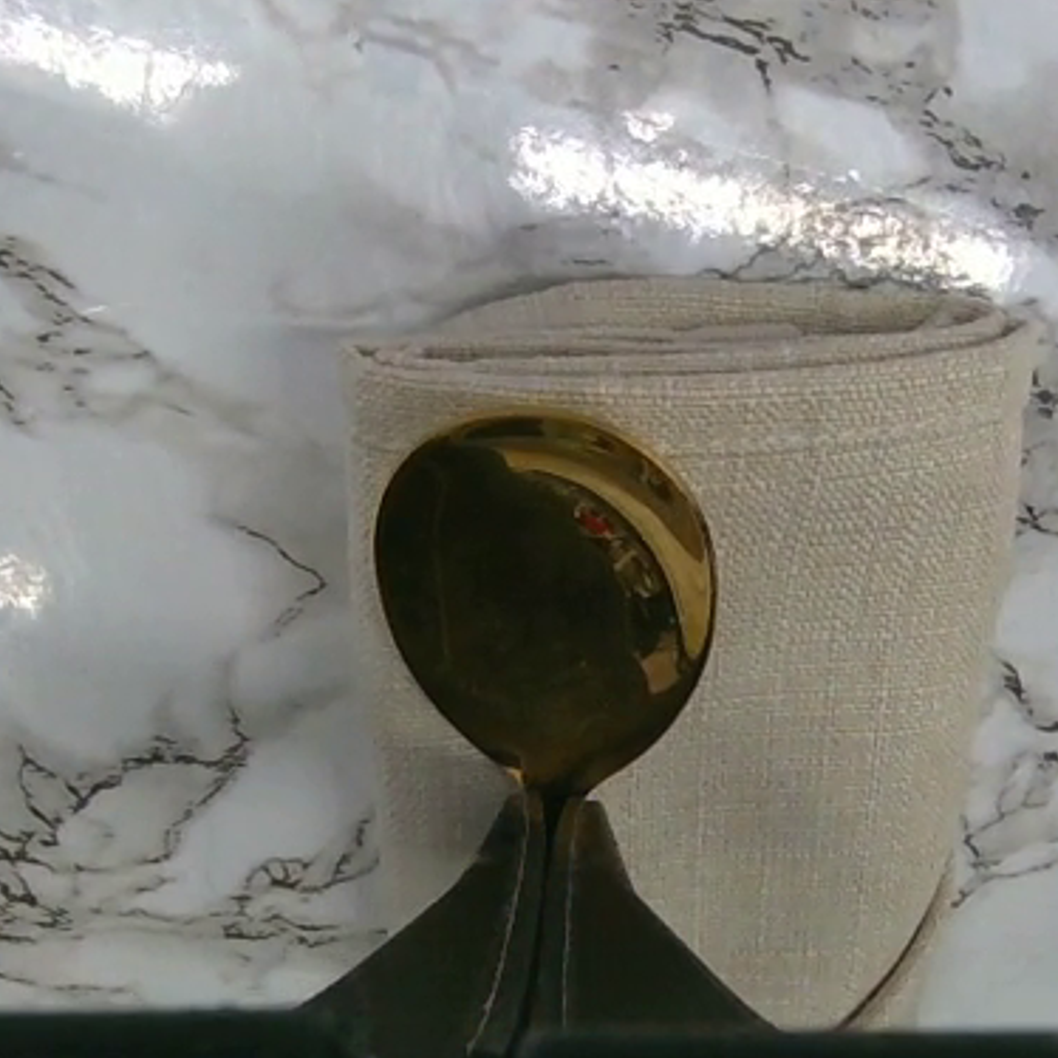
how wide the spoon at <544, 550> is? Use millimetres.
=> 45 millimetres
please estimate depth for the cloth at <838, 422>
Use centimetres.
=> 14.4 centimetres
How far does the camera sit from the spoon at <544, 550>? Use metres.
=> 0.130 metres
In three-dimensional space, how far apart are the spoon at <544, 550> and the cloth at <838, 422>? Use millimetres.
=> 44 millimetres
